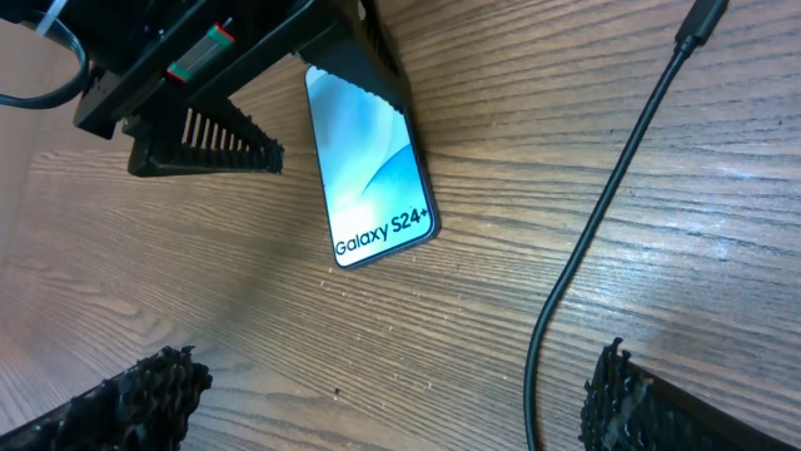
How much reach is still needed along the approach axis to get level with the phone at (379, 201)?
6.3 inches.
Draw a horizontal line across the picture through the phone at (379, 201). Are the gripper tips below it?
Yes.
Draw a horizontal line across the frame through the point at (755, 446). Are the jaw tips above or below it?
Above.
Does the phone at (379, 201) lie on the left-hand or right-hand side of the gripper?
Left.
